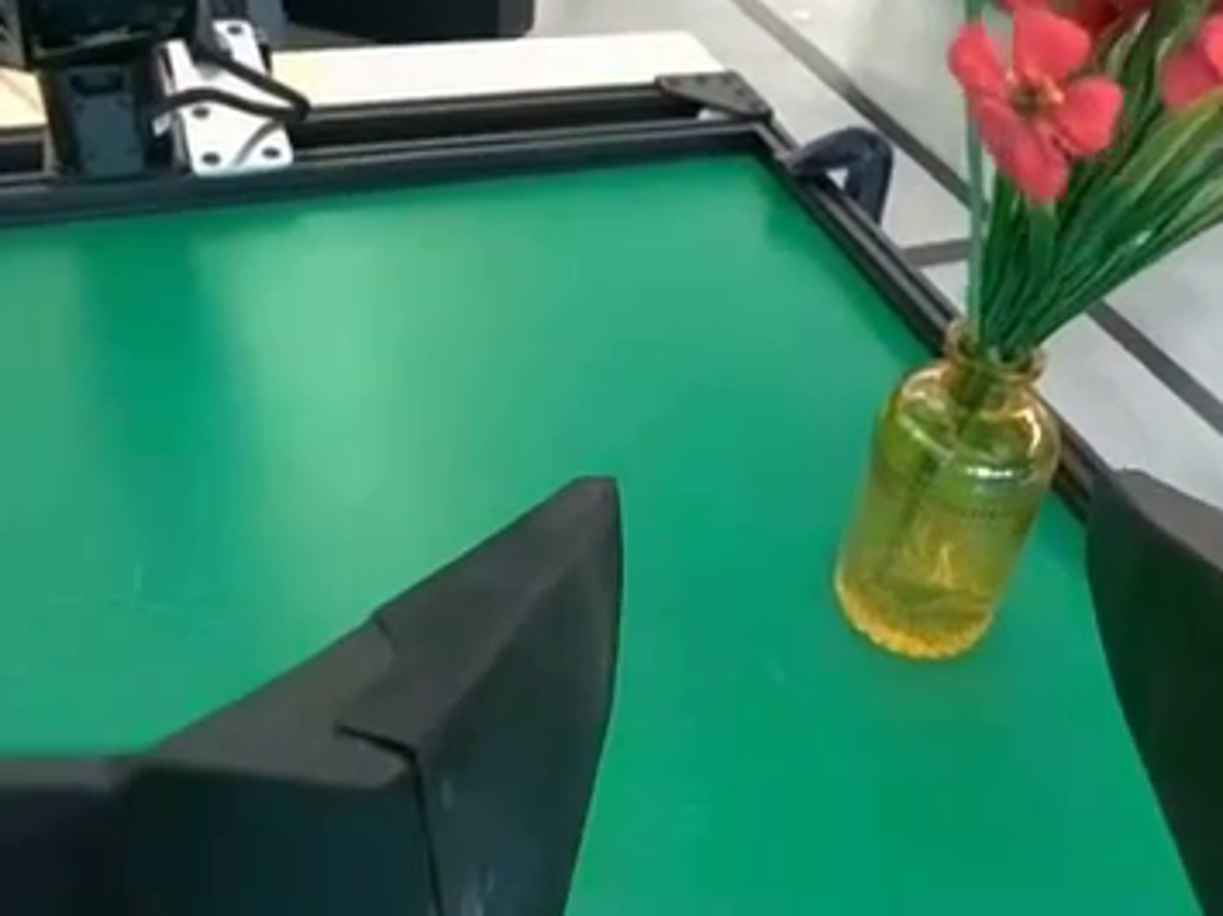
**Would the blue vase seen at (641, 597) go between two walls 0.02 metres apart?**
blue vase not visible

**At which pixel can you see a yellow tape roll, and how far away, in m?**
not visible

